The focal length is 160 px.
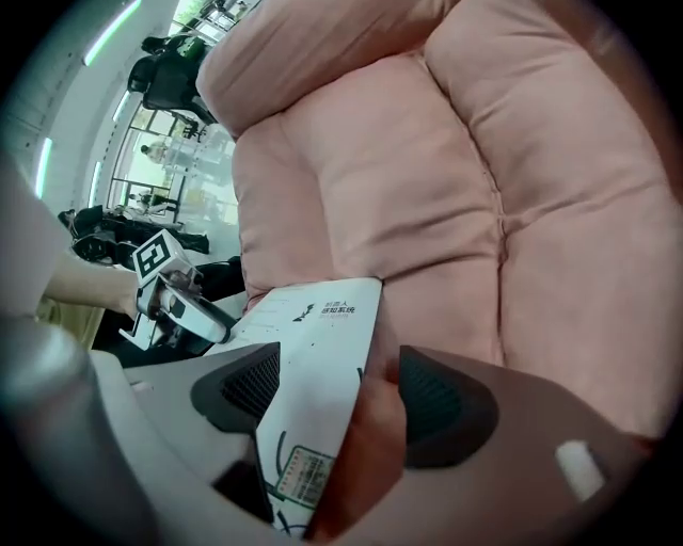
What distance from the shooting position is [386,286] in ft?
0.53

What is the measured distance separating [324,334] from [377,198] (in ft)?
0.46

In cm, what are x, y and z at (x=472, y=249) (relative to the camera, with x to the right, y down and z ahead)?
(10.5, -1.8, 10.9)

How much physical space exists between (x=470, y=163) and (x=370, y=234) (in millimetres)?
114

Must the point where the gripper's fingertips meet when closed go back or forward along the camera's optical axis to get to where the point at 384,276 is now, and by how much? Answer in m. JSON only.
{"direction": "forward", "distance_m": 0.056}

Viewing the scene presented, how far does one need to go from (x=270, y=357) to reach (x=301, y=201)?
0.20 meters

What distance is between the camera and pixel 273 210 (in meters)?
0.22

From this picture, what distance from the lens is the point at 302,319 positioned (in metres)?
0.16

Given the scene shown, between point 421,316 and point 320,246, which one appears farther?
point 320,246

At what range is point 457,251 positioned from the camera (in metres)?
0.12

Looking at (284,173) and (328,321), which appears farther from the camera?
(284,173)

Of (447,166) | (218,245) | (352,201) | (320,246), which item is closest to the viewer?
(447,166)

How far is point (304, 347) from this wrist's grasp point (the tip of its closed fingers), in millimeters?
38

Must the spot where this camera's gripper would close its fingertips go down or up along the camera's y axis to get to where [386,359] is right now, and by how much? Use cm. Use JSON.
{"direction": "down", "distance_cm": 2.7}

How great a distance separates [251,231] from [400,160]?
234 millimetres

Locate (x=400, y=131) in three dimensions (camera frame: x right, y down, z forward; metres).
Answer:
(0.055, -0.131, 0.119)

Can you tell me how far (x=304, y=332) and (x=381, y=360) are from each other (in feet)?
0.25

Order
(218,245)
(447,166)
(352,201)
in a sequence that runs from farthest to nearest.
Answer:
1. (218,245)
2. (352,201)
3. (447,166)

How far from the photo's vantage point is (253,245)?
242 mm

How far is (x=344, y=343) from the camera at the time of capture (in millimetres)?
124

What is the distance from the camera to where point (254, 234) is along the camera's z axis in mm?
238

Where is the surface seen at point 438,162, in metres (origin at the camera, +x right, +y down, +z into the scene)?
(0.083, -0.094, 0.112)

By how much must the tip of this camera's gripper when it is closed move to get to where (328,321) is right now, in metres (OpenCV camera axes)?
(-0.006, -0.004, 0.045)

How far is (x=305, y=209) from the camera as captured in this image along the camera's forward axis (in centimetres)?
21.1

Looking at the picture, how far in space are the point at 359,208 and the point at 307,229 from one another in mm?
83

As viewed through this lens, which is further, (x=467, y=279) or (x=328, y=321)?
(x=328, y=321)

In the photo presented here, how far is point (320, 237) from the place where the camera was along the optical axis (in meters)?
0.21
